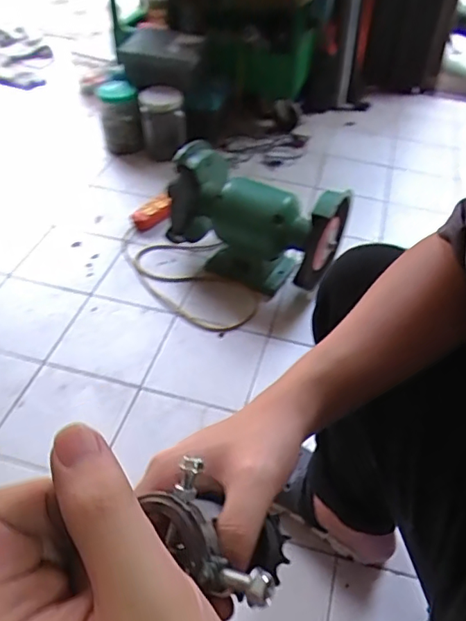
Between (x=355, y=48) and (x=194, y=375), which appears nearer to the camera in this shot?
(x=194, y=375)

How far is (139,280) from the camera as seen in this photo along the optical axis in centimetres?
117.7

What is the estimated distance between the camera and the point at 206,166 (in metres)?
1.122

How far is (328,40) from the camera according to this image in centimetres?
170.6

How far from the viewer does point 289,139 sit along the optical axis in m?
1.647

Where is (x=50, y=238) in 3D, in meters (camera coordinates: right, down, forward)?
(-0.432, -0.170, 1.244)

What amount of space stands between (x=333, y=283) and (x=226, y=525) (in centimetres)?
33.5

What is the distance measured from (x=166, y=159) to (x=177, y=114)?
0.132 meters

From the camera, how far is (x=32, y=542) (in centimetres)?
15.7

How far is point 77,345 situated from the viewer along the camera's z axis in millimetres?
1025

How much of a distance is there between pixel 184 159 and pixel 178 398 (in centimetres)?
50.3

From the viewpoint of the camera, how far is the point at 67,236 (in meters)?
1.252

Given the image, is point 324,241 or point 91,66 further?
point 91,66

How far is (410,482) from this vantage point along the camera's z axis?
455mm

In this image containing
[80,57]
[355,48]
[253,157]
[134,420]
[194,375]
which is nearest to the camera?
[134,420]

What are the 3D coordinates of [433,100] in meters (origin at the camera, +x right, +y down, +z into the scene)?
(0.773, -0.807, 1.992)

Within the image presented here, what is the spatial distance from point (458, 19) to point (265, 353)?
5.263 feet

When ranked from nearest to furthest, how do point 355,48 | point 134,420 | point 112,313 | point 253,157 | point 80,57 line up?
1. point 134,420
2. point 112,313
3. point 253,157
4. point 355,48
5. point 80,57

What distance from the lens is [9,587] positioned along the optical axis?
147 millimetres

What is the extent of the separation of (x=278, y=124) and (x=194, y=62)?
0.326m

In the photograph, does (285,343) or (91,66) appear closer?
(285,343)

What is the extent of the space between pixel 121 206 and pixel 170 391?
0.621 metres

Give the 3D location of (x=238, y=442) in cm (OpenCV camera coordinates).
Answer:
(0.3, 7.0, 27.4)
